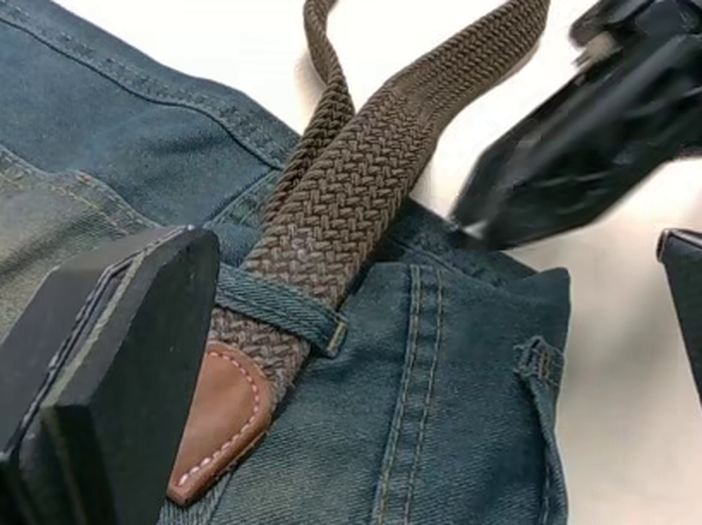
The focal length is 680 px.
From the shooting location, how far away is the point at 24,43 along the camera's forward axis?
28.5 cm

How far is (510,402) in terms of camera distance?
0.215 m

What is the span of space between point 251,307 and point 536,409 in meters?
0.096

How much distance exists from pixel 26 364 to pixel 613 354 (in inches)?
8.95

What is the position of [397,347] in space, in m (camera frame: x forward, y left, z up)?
(0.218, -0.015, -0.027)

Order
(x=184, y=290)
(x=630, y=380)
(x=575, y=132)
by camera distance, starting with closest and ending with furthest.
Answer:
(x=184, y=290) → (x=575, y=132) → (x=630, y=380)

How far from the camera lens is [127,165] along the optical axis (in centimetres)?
25.9

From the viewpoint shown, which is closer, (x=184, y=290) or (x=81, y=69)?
(x=184, y=290)

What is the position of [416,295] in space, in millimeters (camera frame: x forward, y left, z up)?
(232, -22, -11)

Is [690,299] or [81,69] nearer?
[690,299]

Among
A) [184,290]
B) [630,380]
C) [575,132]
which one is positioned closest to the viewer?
[184,290]

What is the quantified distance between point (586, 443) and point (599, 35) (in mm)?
132

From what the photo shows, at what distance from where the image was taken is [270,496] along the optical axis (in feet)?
0.598

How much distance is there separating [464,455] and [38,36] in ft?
0.791

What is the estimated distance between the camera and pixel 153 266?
78 mm

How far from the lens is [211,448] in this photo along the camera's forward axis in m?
0.180

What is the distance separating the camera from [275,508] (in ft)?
0.593

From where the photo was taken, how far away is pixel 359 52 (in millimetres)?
336

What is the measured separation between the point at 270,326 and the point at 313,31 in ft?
0.544

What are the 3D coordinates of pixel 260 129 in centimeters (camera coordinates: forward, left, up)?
(27.5, 3.7, 5.4)

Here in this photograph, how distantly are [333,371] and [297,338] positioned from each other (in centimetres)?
1.5

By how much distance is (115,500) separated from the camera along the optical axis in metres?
0.069

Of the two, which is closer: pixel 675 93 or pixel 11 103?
pixel 675 93
